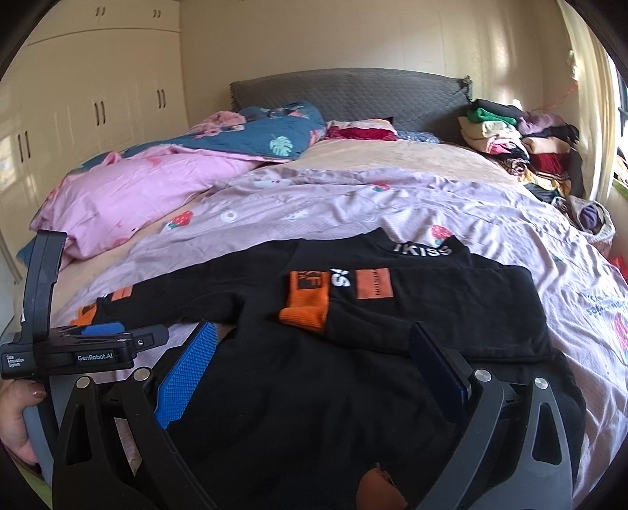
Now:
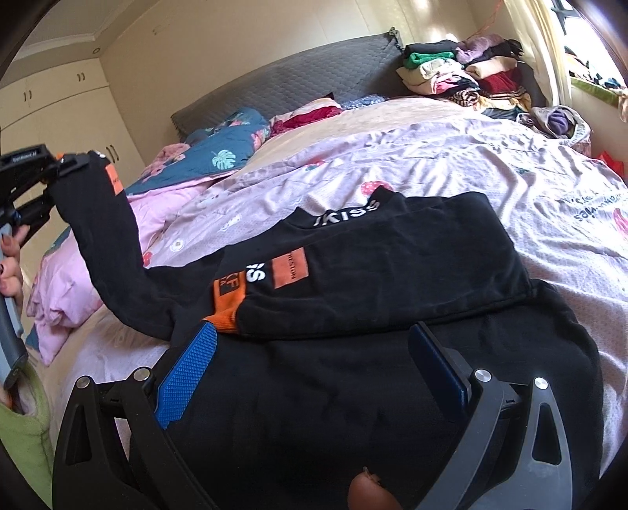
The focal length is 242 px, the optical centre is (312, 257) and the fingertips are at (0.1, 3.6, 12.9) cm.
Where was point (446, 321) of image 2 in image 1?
[498, 362]
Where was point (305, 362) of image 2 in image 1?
[393, 374]
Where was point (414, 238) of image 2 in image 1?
[479, 292]
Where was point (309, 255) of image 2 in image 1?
[393, 278]
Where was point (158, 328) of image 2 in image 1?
[217, 303]
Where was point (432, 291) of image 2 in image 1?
[490, 338]
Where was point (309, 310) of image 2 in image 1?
[398, 329]
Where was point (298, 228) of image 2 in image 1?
[378, 248]
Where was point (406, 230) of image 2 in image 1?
[474, 283]
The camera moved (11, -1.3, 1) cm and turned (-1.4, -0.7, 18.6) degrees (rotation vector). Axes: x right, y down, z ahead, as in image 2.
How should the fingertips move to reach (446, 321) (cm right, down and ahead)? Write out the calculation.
Same point in image 1: (498, 362)
Lens distortion: too large to triangulate
Depth ≈ 16.3 cm
Right of the camera ≈ 10.6 cm
Down from the camera ≈ 5.0 cm
Offset = (right, down, depth) - fingertips = (10.6, 5.0, 16.3) - (0.1, 3.6, 12.9) = (10.5, 1.4, 3.4) cm
Is that point where the fingertips would close? no
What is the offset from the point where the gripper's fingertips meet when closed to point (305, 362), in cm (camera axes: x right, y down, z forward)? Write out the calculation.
Same point in image 1: (393, 374)
Lens distortion: too large to triangulate
Depth ≈ 17.9 cm
Right of the camera ≈ -0.5 cm
Down from the camera ≈ 8.4 cm
Offset = (right, down, depth) - fingertips = (-0.5, 8.4, 17.9) - (0.1, 3.6, 12.9) = (-0.6, 4.8, 5.0) cm
Is that point where the fingertips would close? no
